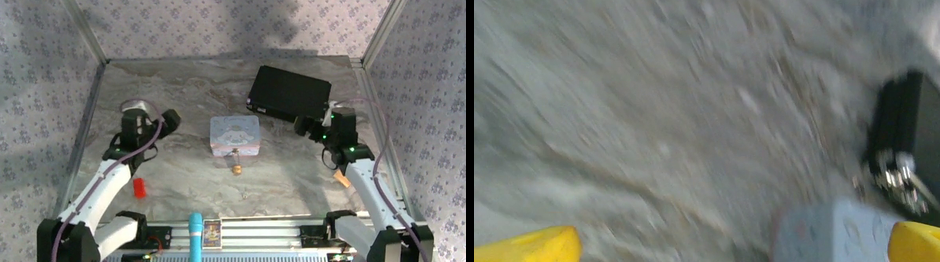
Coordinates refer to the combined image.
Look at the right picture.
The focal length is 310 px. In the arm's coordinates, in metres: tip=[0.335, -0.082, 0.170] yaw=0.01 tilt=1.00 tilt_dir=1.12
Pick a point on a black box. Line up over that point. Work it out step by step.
Black box: at (929, 148)
Where the gripper would land: (604, 250)
Gap right in the image ≈ 0.364 m
Gap up in the image ≈ 0.123 m
Image right, in the arm's axes = (cos(yaw), sin(yaw)) = (cos(0.01), sin(0.01)) = (1.000, 0.010)
Image up, in the arm's axes = (-sin(yaw), cos(yaw)) = (-0.010, 1.000)
Move = gap right × image right + gap up × image up = 0.364 × (1.000, 0.010) + 0.123 × (-0.010, 1.000) = (0.363, 0.127) m
New position = tip + move = (0.335, -0.082) + (0.363, 0.127) = (0.698, 0.045) m
Distance to move = √(0.363² + 0.127²) = 0.385 m
Already lined up (within 0.02 m)? 0.385 ≥ 0.02, so no
